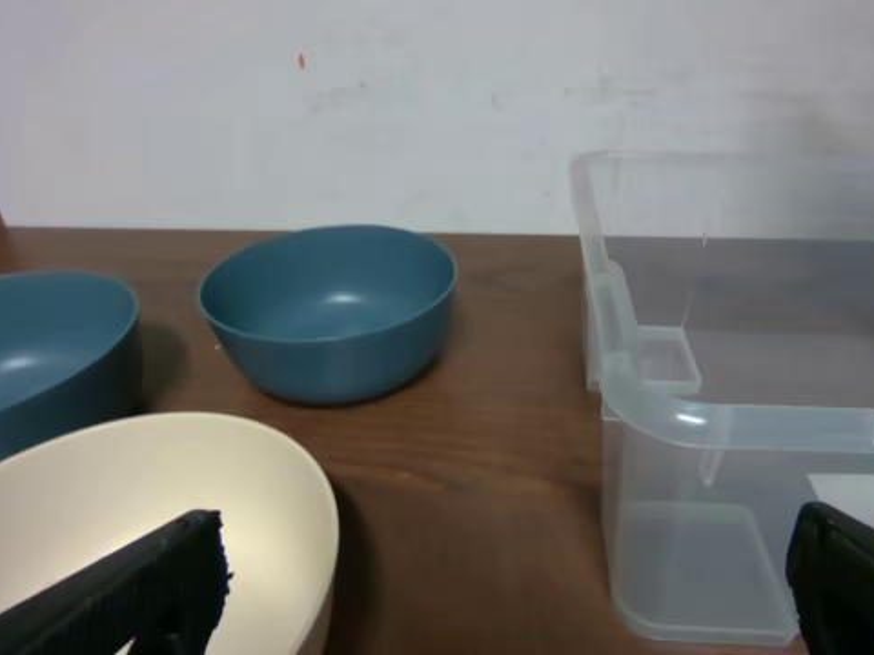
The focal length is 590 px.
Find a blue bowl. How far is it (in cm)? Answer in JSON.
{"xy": [328, 299], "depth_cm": 46.9}
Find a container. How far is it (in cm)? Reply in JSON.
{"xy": [769, 262], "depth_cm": 41.0}
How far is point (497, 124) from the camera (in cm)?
55.4
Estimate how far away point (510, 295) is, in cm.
49.9
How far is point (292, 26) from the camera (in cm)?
51.9
